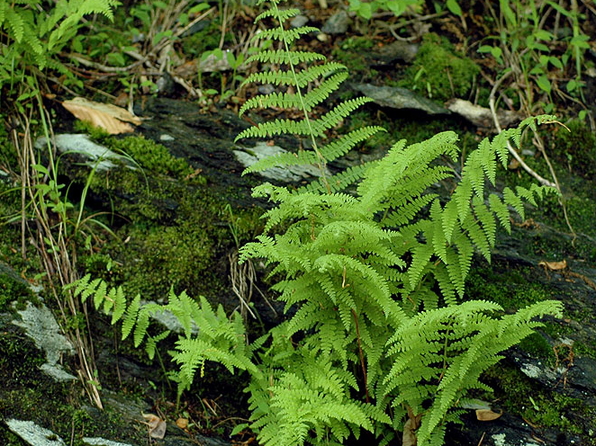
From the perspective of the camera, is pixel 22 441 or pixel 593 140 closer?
pixel 22 441

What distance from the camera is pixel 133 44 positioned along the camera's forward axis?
5.42m

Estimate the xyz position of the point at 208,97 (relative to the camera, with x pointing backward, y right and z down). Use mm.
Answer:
(-5023, -767, -1072)

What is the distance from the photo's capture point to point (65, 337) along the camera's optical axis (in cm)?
369

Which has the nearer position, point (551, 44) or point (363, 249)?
point (363, 249)

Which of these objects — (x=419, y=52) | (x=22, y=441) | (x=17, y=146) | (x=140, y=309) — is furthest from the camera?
(x=419, y=52)

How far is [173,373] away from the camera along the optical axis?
145 inches

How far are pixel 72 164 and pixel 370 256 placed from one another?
248cm

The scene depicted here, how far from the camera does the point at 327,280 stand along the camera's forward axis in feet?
10.5

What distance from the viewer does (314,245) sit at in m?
3.12

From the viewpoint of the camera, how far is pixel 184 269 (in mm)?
4136

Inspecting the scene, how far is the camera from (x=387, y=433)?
3420 millimetres

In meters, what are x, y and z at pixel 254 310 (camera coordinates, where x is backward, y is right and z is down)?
(-4.06, -0.30, 0.61)

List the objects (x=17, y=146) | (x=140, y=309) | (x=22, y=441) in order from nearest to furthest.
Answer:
(x=22, y=441), (x=140, y=309), (x=17, y=146)

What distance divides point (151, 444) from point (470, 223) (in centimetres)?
229

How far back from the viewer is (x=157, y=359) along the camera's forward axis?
12.7 ft

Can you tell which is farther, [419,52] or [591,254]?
[419,52]

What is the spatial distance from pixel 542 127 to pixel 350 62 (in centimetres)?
169

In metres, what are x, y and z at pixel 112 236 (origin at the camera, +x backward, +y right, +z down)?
(-4.26, -1.37, 0.10)

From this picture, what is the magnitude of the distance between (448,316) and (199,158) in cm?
246

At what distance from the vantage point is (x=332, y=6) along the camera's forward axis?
5637 millimetres

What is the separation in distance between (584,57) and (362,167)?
2.88 metres

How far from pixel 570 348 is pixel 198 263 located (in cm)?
247
